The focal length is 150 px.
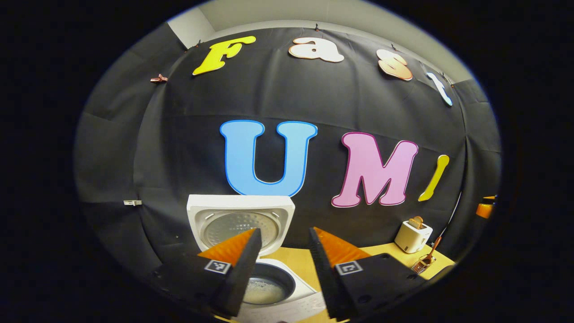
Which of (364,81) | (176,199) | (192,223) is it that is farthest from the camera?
(176,199)

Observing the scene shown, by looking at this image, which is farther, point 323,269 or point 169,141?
point 169,141

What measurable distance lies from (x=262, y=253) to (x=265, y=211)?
8.25 inches

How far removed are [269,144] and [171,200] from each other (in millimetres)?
588

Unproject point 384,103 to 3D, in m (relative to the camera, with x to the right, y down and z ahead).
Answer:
(0.390, -0.277, 0.425)

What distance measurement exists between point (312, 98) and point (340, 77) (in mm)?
169

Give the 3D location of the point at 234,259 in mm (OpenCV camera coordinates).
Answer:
(-36, 75, 75)

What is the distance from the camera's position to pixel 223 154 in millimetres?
493

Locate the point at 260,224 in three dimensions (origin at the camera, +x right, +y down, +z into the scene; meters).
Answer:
(-0.065, 0.167, 0.326)

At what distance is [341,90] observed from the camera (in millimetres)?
439

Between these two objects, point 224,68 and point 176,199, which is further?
point 176,199

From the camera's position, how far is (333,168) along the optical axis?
485mm

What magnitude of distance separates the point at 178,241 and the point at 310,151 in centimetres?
87.7

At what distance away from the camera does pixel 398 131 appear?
43.6cm

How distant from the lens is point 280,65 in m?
0.44

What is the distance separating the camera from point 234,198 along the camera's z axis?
28.1 cm

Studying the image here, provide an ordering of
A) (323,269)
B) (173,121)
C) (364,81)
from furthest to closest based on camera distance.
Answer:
(173,121) > (364,81) > (323,269)

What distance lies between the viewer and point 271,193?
50.6 centimetres

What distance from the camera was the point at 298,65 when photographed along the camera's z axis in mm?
436

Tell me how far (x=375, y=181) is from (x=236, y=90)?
0.66 metres

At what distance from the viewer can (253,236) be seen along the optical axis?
0.393 ft

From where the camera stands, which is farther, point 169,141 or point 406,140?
point 169,141

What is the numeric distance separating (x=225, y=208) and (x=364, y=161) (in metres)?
0.47
